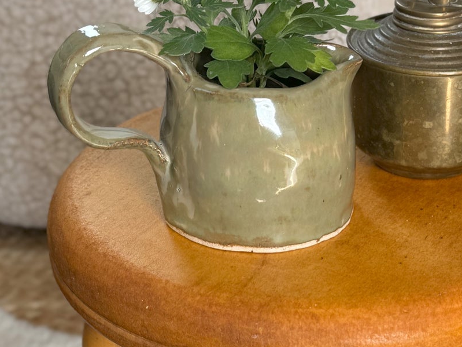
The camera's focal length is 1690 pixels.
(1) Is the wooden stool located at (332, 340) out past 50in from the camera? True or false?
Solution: False
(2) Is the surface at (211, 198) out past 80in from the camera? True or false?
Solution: False
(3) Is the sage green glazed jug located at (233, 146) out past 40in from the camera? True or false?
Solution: False
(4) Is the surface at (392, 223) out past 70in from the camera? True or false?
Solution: False
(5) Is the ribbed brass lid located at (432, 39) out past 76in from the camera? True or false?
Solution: False
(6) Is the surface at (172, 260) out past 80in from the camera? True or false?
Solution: False
